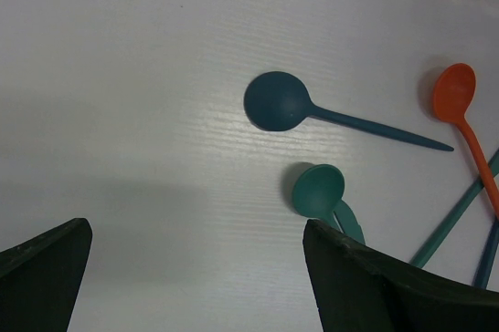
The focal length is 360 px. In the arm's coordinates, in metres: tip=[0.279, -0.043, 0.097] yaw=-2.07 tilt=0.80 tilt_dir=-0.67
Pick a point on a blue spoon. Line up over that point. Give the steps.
Blue spoon: at (278, 102)
Going straight down, the gripper lands at: (175, 196)
Gap right in the image ≈ 0.069 m
Gap up in the image ≈ 0.064 m
Image right, in the arm's axes = (cos(yaw), sin(yaw)) = (cos(-2.07), sin(-2.07)) = (-0.479, -0.878)
Image up, in the arm's axes = (-sin(yaw), cos(yaw)) = (0.878, -0.479)
Move = gap right × image right + gap up × image up = 0.069 × (-0.479, -0.878) + 0.064 × (0.878, -0.479) = (0.023, -0.091) m
Goal = tip + move = (0.279, -0.043) + (0.023, -0.091) = (0.302, -0.134) m
Length of the move = √(0.023² + (-0.091)²) = 0.094 m
Lined up before moving (within 0.02 m)? 0.094 ≥ 0.02, so no
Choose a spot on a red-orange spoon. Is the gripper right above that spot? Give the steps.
Red-orange spoon: at (455, 86)
Going straight down, the gripper lands at: (175, 196)
Gap right in the image ≈ 0.208 m
Gap up in the image ≈ 0.079 m
Image right, in the arm's axes = (cos(yaw), sin(yaw)) = (cos(-2.07), sin(-2.07)) = (-0.479, -0.878)
Image up, in the arm's axes = (-sin(yaw), cos(yaw)) = (0.878, -0.479)
Move = gap right × image right + gap up × image up = 0.208 × (-0.479, -0.878) + 0.079 × (0.878, -0.479) = (-0.030, -0.220) m
Goal = tip + move = (0.279, -0.043) + (-0.030, -0.220) = (0.249, -0.263) m
Length of the move = √((-0.030)² + (-0.220)²) = 0.222 m
Lined up (within 0.02 m)? 0.222 ≥ 0.02, so no
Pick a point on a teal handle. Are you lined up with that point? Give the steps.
Teal handle: at (380, 129)
Going straight down, the gripper lands at: (175, 196)
Gap right in the image ≈ 0.152 m
Gap up in the image ≈ 0.047 m
Image right, in the arm's axes = (cos(yaw), sin(yaw)) = (cos(-2.07), sin(-2.07)) = (-0.479, -0.878)
Image up, in the arm's axes = (-sin(yaw), cos(yaw)) = (0.878, -0.479)
Move = gap right × image right + gap up × image up = 0.152 × (-0.479, -0.878) + 0.047 × (0.878, -0.479) = (-0.032, -0.156) m
Goal = tip + move = (0.279, -0.043) + (-0.032, -0.156) = (0.247, -0.199) m
Length of the move = √((-0.032)² + (-0.156)²) = 0.159 m
Lined up (within 0.02 m)? 0.159 ≥ 0.02, so no
